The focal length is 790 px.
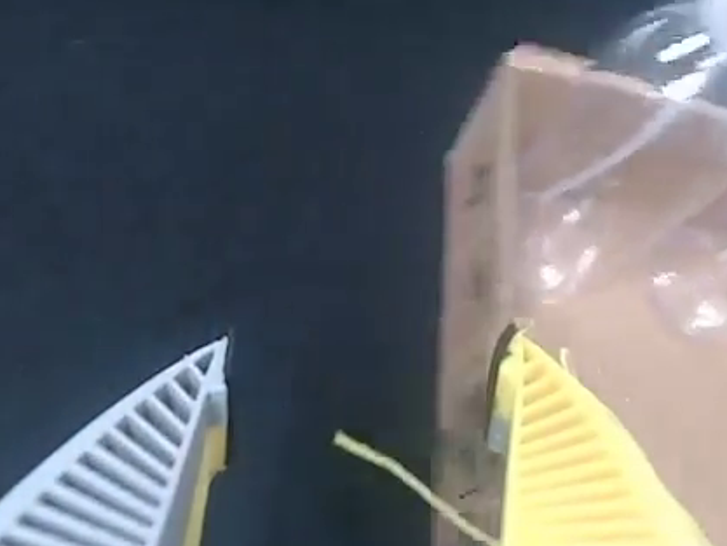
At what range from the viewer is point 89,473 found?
0.097 m

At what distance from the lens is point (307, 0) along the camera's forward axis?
0.896ft

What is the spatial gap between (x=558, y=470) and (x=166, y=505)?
0.163ft

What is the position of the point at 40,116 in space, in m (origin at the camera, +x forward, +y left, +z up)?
(0.230, 0.095, 0.046)

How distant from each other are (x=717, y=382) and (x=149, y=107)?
19.1 cm

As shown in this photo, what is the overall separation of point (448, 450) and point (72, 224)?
0.392 ft

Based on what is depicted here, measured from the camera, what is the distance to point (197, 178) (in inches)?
9.17

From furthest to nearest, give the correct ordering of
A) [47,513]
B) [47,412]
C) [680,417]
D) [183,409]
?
[680,417], [47,412], [183,409], [47,513]

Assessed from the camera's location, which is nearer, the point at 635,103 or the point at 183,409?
the point at 183,409

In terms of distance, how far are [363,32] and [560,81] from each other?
0.087m

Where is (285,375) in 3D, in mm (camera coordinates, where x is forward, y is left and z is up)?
(213, 21, -28)

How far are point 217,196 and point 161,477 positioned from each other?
0.466 ft

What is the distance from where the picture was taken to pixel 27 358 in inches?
7.85

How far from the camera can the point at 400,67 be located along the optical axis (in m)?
0.270

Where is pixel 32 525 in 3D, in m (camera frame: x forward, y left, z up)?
(0.089, 0.038, -0.029)

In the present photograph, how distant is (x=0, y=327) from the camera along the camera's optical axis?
0.660ft

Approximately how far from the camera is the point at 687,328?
0.250 m

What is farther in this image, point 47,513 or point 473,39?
point 473,39

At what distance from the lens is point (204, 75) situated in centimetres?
25.0

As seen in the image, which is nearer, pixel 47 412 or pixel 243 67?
pixel 47 412

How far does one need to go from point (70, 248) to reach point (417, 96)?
0.123m

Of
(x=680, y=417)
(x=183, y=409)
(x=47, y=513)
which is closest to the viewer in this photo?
(x=47, y=513)

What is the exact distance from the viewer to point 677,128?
0.214 m
